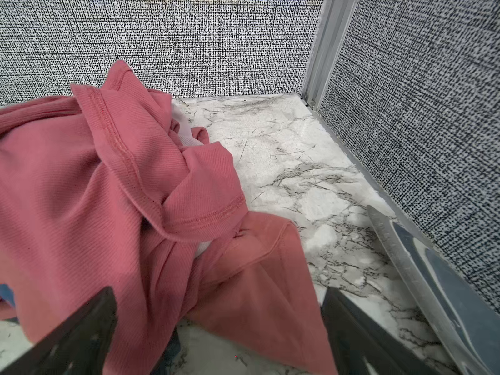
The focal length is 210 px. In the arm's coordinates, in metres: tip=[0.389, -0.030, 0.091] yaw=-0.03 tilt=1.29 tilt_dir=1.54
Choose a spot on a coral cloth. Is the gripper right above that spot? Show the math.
Coral cloth: at (93, 205)
Going straight down, the gripper lands at: (218, 344)
Gap right in the image ≈ -0.068 m
Gap up in the image ≈ 0.041 m
Image right, in the arm's axes = (cos(yaw), sin(yaw)) = (cos(-0.03), sin(-0.03)) = (1.000, -0.030)
Image up, in the arm's axes = (-sin(yaw), cos(yaw)) = (0.030, 1.000)
Move = gap right × image right + gap up × image up = -0.068 × (1.000, -0.030) + 0.041 × (0.030, 1.000) = (-0.067, 0.043) m
Goal = tip + move = (0.389, -0.030) + (-0.067, 0.043) = (0.322, 0.013) m
Distance to move = √((-0.067)² + 0.043²) = 0.080 m
Lined up (within 0.02 m)? 0.080 ≥ 0.02, so no
